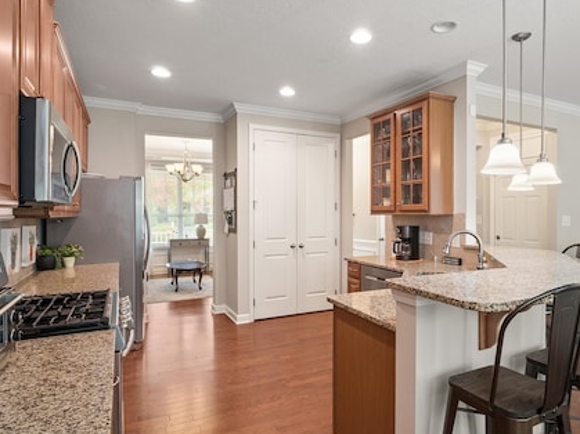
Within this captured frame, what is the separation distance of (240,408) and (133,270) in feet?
5.76

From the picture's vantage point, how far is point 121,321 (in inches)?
90.2

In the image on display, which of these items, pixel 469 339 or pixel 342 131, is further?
pixel 342 131

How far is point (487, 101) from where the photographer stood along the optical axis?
3788 millimetres

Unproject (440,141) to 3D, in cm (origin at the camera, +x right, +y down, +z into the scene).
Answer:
(136, -68, 341)

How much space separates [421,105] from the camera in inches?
136

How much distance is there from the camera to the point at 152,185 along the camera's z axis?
817 cm

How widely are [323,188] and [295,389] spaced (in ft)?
9.22

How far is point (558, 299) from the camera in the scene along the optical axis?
1127 mm

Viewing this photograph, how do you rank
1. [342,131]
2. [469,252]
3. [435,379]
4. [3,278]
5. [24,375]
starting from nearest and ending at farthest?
[24,375] → [435,379] → [3,278] → [469,252] → [342,131]

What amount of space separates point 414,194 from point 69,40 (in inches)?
120

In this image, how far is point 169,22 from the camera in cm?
265

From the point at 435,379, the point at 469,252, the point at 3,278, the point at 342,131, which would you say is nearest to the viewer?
the point at 435,379

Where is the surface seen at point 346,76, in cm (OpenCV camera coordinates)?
(54, -131, 360)

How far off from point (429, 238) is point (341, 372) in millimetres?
2204

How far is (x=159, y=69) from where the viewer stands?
352 cm

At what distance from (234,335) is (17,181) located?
10.3ft

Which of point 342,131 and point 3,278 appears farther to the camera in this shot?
point 342,131

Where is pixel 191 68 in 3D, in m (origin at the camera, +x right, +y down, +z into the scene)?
(-0.85, -1.31, 3.48)

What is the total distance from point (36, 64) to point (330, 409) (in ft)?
8.17

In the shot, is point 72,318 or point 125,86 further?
point 125,86

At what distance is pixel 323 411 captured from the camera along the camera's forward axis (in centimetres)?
257

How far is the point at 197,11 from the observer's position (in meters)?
2.49
